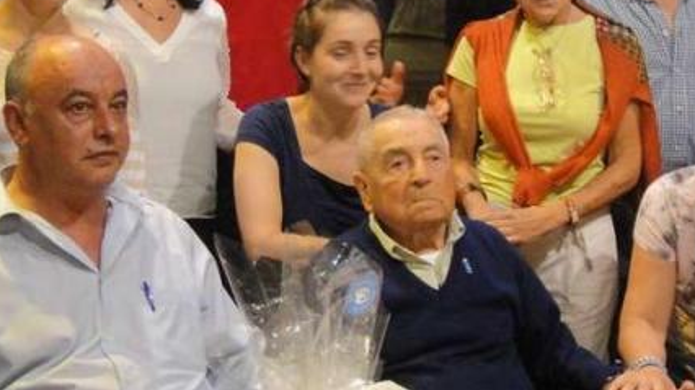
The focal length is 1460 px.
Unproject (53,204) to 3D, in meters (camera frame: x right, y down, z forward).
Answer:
(-0.45, 0.01, 2.24)

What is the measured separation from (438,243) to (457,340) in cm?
18

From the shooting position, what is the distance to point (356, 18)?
3.00 m

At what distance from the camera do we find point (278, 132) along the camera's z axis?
3020mm

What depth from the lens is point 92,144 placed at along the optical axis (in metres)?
2.19

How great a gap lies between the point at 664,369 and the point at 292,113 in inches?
36.5

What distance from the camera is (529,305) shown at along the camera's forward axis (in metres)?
2.75

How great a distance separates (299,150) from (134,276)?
82cm

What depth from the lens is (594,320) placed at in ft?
10.6

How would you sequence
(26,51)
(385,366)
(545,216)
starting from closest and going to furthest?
(26,51)
(385,366)
(545,216)

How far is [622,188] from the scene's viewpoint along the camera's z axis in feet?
10.7

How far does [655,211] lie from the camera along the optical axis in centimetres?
294

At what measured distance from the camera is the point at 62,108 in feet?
7.14

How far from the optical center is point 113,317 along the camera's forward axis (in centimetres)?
223

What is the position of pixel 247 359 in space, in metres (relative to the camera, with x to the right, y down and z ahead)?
(-0.16, 0.27, 2.40)

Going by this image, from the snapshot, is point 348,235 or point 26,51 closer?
point 26,51

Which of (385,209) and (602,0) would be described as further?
(602,0)

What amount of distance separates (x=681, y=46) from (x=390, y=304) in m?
1.23

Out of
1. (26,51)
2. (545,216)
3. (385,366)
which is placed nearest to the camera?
(26,51)

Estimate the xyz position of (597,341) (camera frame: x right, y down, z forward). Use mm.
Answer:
(564, 331, 3261)

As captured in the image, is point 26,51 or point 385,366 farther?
point 385,366

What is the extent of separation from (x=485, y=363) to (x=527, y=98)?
77 cm

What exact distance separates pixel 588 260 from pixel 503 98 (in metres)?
0.41
